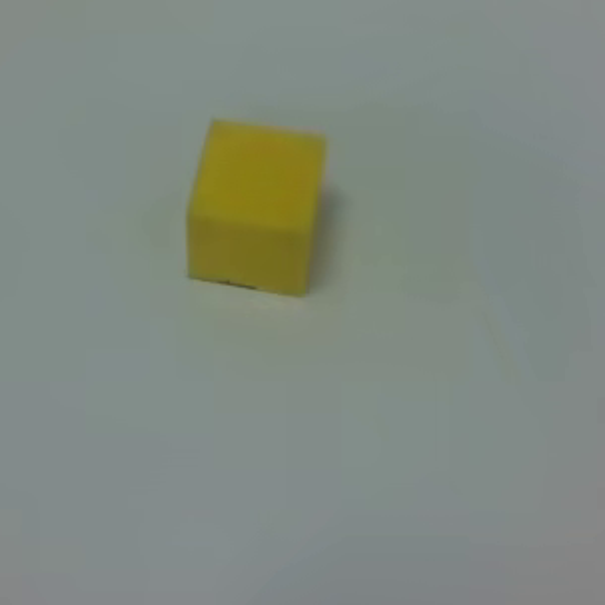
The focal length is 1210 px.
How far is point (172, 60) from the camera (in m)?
0.482
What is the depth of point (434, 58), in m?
0.486
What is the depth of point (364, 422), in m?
0.388
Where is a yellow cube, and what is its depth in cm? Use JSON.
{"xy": [256, 196], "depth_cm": 39.1}
